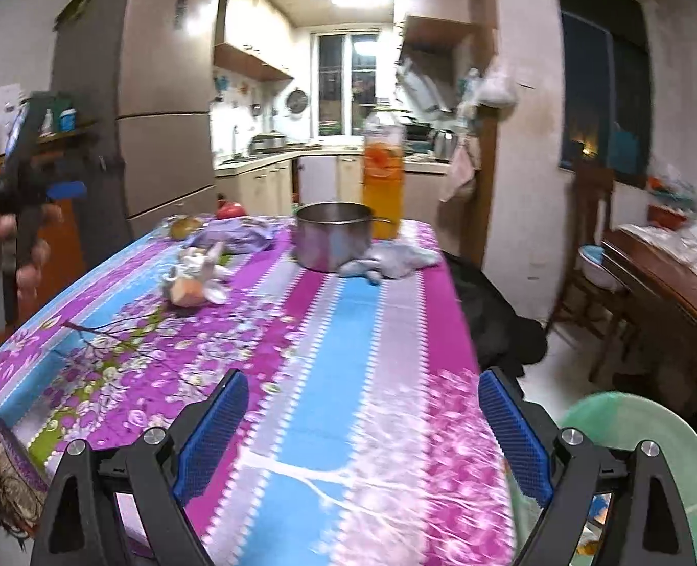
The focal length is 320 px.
Quick check: how far is the point at (195, 111) from the point at (469, 164), in centimetres? Reply in plain English. 127.5 centimeters or so.
What depth does the camera see the point at (349, 256) at, in centimetres? Reply in plain English. About 50.8 centimeters from the camera.
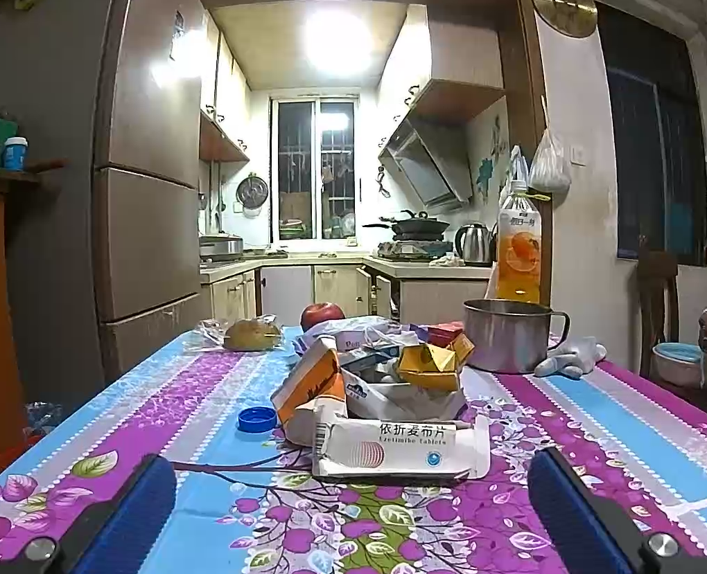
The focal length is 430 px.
Quick check: how far is the point at (455, 43) from the point at (350, 152), in centimetres? Reply in plain English. 207.2 centimeters or so.
What depth does the camera see the point at (350, 152) at, in centimetres? Reply in plain English. About 374.9 centimeters from the camera.
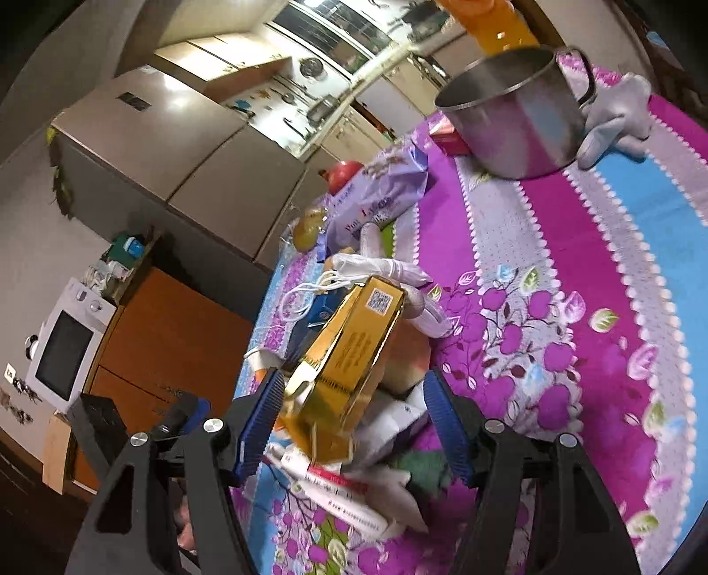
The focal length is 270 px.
Quick check: how far is the point at (227, 397) from the point at (187, 357), in centimetres? Reply in plain English. 17.5 centimeters or so.
What depth does the camera see the point at (212, 260) at, in centimetres? Reply in plain English. About 77.6 centimeters from the camera.
